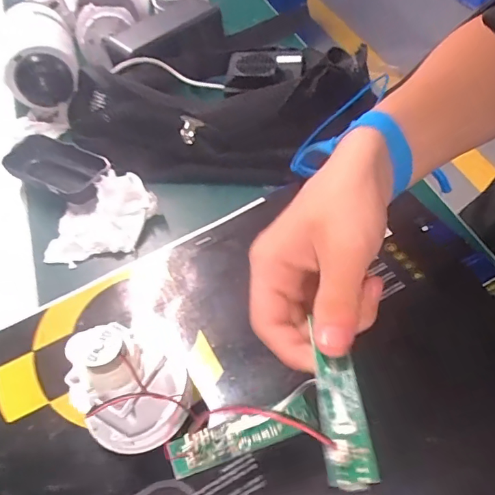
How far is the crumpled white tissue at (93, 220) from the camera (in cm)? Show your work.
Endpoints: (129, 172), (73, 268)
Actual span ~ 9.4 cm
Span in the image = sqrt((129 - 73)**2 + (268 - 172)**2) = 111 px
Focal length ~ 470 px
Depth = focal length * actual span / span in the image = 470 * 9.4 / 111 = 39.8 cm
